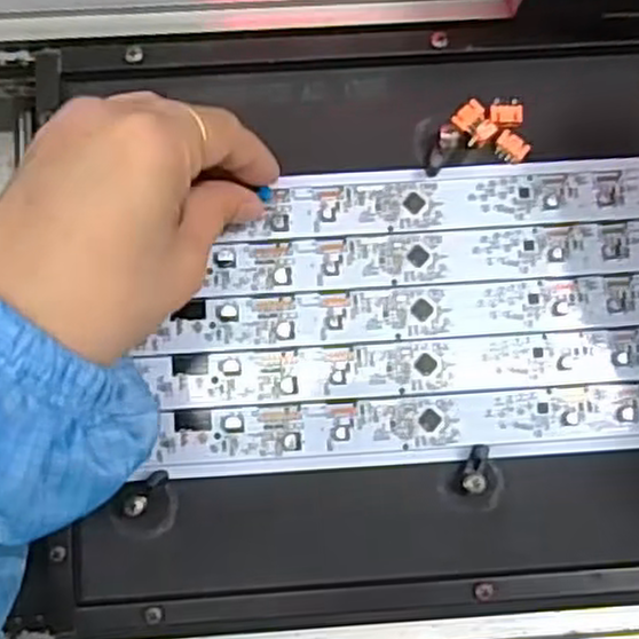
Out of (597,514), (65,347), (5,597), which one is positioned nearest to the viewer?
(65,347)

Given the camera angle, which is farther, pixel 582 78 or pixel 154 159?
pixel 582 78

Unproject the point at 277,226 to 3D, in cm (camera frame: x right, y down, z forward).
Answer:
(-1.7, -3.8, 34.8)

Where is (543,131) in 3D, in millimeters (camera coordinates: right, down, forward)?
(94, -79, 349)

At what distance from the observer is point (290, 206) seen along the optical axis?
1.145ft

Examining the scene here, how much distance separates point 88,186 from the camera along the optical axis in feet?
0.806

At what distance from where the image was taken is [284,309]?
345 millimetres

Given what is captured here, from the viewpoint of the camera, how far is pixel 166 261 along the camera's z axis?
270 millimetres

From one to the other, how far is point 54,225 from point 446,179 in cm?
16.7

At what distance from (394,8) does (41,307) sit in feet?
0.641

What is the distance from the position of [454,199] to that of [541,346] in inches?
2.76

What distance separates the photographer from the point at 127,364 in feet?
1.014

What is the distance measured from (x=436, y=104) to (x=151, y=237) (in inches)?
5.89

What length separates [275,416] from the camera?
0.341 meters

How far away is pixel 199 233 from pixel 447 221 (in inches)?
4.29

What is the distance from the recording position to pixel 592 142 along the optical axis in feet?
1.136

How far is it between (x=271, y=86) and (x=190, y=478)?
16.4 cm

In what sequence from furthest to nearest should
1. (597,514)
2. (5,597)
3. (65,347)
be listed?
1. (597,514)
2. (5,597)
3. (65,347)

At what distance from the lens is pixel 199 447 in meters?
0.340

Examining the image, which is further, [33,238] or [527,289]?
[527,289]

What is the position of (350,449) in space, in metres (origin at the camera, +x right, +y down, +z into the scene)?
(0.013, 0.052, 0.339)

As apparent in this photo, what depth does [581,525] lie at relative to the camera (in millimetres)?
332

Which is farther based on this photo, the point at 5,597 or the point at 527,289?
the point at 527,289
